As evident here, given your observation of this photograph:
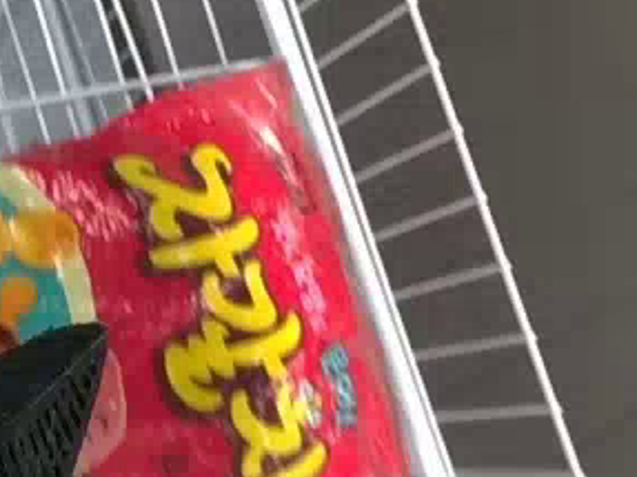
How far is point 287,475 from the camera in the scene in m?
0.309

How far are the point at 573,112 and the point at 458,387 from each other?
272 mm

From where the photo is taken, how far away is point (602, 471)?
0.675m

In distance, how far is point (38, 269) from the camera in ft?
0.918

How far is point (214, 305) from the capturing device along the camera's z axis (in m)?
0.296

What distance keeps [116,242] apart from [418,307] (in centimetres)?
37.0

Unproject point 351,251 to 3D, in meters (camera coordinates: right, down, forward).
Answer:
(0.015, 0.005, 0.378)

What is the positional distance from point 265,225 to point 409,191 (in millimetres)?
337

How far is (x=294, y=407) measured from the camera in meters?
0.309

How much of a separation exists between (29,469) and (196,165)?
0.175 meters

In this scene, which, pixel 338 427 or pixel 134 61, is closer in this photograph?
pixel 338 427

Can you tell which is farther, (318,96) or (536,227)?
(536,227)

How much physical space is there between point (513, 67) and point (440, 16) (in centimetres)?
8.0

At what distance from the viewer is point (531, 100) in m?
0.720

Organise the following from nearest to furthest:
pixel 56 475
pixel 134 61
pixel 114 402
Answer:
pixel 56 475
pixel 114 402
pixel 134 61

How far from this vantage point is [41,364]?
0.168 m

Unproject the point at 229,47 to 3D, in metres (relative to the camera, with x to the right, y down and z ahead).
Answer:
(-0.060, -0.131, 0.600)

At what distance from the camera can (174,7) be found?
58.8 centimetres

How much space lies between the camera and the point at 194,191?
30.6 cm

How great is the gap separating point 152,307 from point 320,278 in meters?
0.071

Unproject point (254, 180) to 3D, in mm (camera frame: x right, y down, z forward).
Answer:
(-23, -22, 324)

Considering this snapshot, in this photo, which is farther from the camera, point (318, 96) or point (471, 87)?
point (471, 87)

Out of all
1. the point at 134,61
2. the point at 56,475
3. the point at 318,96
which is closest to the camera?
the point at 56,475
